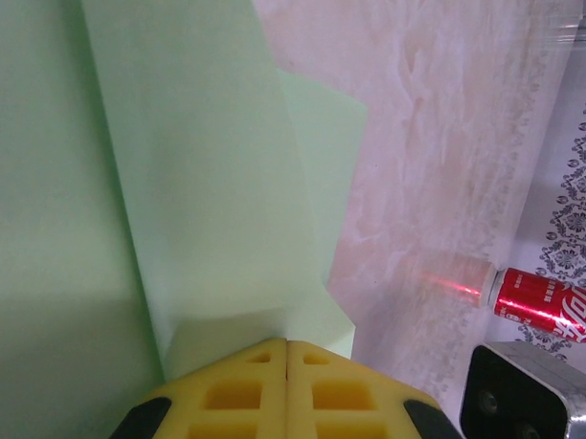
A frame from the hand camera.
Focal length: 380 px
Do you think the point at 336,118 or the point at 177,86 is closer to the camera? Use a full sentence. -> For the point at 336,118 versus the point at 177,86, closer to the camera is the point at 177,86.
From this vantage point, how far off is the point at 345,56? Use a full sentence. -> The camera sees the point at 345,56 at a depth of 9.9 centimetres.
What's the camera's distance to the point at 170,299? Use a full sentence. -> From where the picture was taken, the point at 170,299 is about 6.9 centimetres away.
